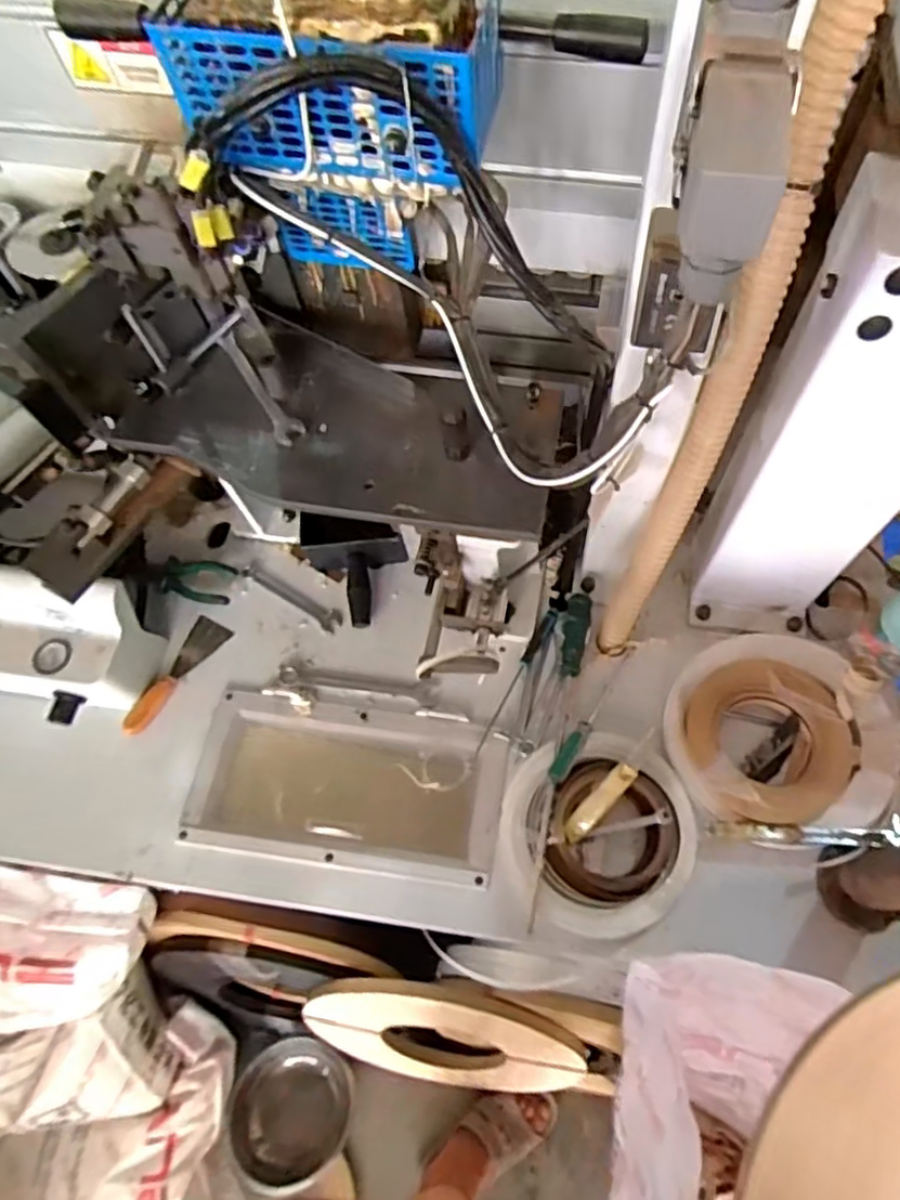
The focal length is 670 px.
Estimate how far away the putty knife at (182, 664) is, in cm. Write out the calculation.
Opposite edges: (219, 623), (122, 728)
True span across the view ≈ 18.6 cm
Apparent span = sqrt((219 - 122)^2 + (728 - 623)^2) = 143 px
Distance = focal length * true span / apparent span = 670 * 18.6 / 143 = 87.1 cm
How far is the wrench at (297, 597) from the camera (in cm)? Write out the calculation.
Opposite edges: (242, 568), (339, 626)
True span across the view ≈ 15.7 cm
Apparent span = sqrt((339 - 242)^2 + (626 - 568)^2) = 113 px
Distance = focal length * true span / apparent span = 670 * 15.7 / 113 = 93.1 cm
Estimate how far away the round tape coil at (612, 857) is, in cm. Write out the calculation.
Opposite edges: (597, 732), (597, 941)
True span across the view ≈ 24.3 cm
Apparent span = 941 - 732 = 209 px
Distance = focal length * true span / apparent span = 670 * 24.3 / 209 = 77.9 cm
